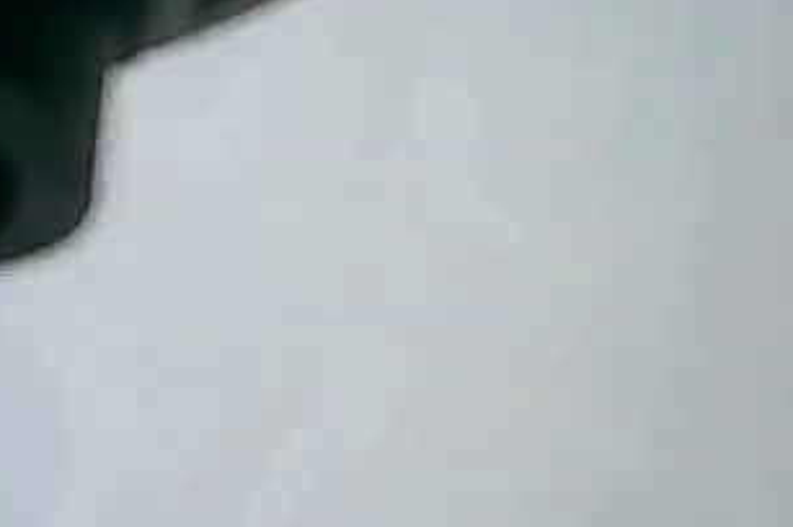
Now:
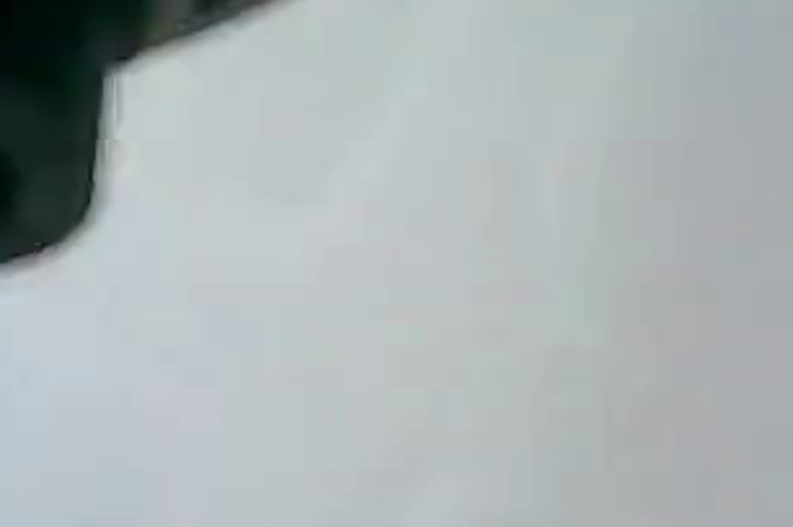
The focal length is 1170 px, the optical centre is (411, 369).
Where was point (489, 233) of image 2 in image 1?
[421, 241]
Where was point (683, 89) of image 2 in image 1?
[602, 88]
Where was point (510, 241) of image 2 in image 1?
[442, 248]
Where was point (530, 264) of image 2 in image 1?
[464, 270]
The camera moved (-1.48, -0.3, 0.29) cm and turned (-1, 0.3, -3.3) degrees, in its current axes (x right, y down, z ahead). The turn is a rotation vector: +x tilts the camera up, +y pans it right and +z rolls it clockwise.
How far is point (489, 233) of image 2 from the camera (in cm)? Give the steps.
Match in image 1: (421, 241)
Lens distortion: small
With the camera's turn undone = (421, 241) rotated by (1, -0.3, 3.3) degrees = (423, 221)
Parallax in x = 423 - 489 = -66 px
Pixels from centre = 423 - 411 = 12 px
Depth = (focal length × move right - pixels from centre × move ahead) / parallax = (1170 × (-1.48) - 12 × 0.29) / (-66) = (-1731.6 - 3.48) / (-66) = -1735.08 / (-66) = 26.3 cm
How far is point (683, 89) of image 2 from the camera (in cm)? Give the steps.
Match in image 1: (602, 88)
Lens distortion: small
With the camera's turn undone = (602, 88) rotated by (1, -0.3, 3.3) degrees = (613, 78)
Parallax in x = 613 - 683 = -70 px
Pixels from centre = 613 - 411 = 202 px
Depth = (focal length × move right - pixels from centre × move ahead) / parallax = (1170 × (-1.48) - 202 × 0.29) / (-70) = (-1731.6 - 58.58) / (-70) = -1790.18 / (-70) = 25.6 cm
